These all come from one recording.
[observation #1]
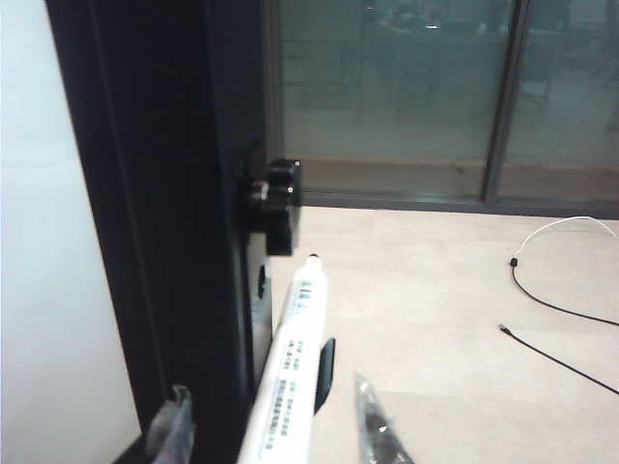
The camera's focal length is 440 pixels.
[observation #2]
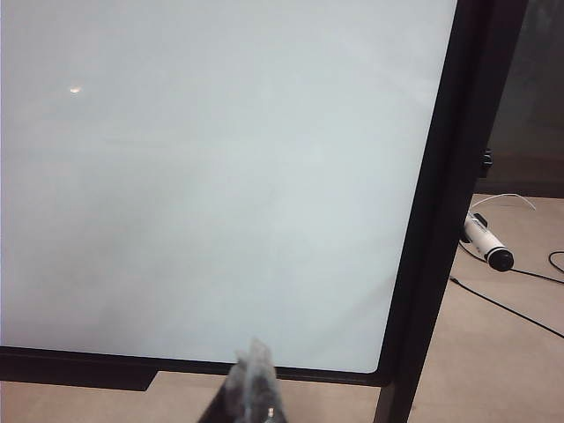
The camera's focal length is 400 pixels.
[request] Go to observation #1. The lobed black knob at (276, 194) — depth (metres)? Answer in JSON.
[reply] {"answer_m": 0.1}
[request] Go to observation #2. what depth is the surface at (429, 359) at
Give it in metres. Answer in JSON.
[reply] {"answer_m": 1.3}
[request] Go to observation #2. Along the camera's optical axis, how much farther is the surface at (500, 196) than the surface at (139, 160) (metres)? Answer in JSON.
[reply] {"answer_m": 2.1}
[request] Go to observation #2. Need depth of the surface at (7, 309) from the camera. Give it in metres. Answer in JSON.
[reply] {"answer_m": 0.4}
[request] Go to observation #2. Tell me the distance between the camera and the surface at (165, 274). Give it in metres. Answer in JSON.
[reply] {"answer_m": 0.3}
